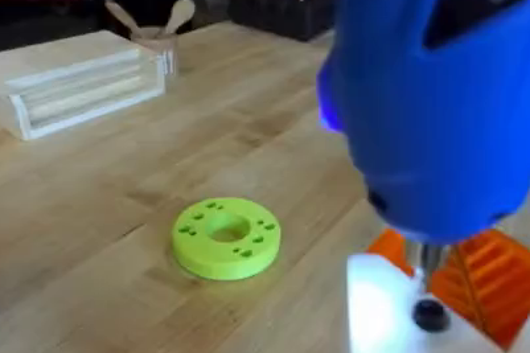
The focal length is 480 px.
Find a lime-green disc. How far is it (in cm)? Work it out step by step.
Pixel: (225, 234)
Endpoints: (172, 239), (279, 239)
Apparent span = 279 - 172 = 107 px
Actual span ≈ 8.7 cm
Depth = focal length × actual span / apparent span = 480 × 8.7 / 107 = 39.0 cm
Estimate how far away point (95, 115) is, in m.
0.577
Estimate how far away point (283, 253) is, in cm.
42.3
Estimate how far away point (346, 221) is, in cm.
47.0
